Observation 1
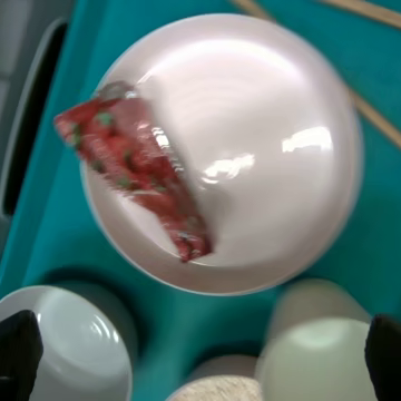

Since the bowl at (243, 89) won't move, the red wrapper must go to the right in the image to meet it.
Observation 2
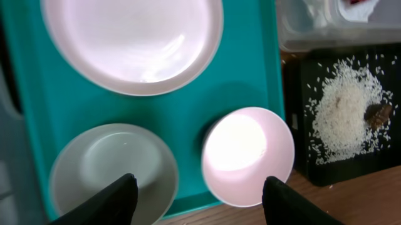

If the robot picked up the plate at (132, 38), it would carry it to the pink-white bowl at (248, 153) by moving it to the right in the frame.
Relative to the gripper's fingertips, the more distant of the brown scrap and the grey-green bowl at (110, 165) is the brown scrap.
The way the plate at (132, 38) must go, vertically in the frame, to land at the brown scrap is down.
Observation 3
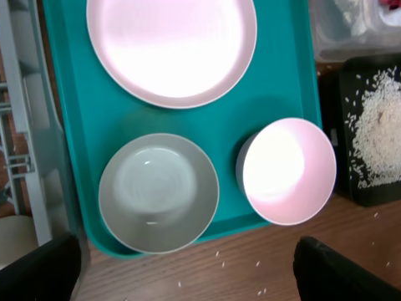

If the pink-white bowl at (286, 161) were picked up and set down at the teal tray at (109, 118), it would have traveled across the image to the left.
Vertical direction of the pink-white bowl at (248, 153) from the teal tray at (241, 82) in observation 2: down
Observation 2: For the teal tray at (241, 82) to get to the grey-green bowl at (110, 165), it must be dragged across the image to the left.
